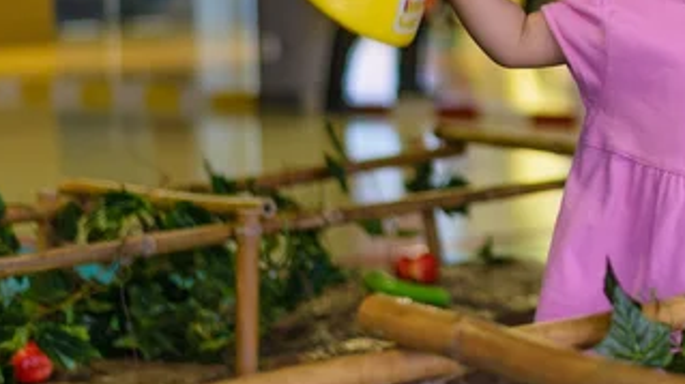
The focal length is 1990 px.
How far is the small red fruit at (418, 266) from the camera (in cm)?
442.0
